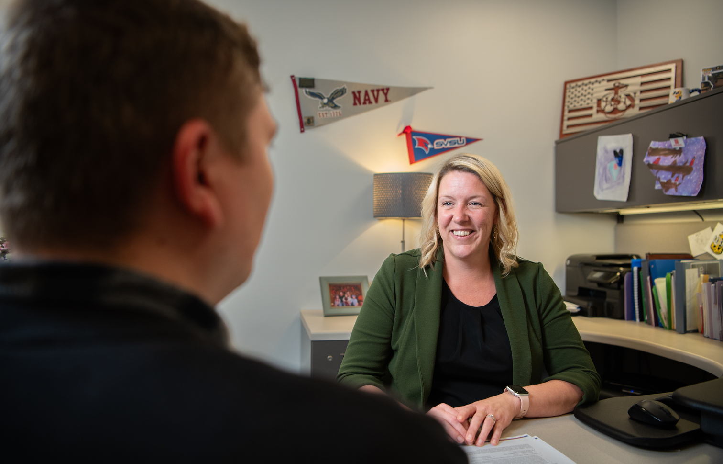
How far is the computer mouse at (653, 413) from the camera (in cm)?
93.5
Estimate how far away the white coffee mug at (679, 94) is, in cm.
222.3
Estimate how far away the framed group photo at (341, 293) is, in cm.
253.3
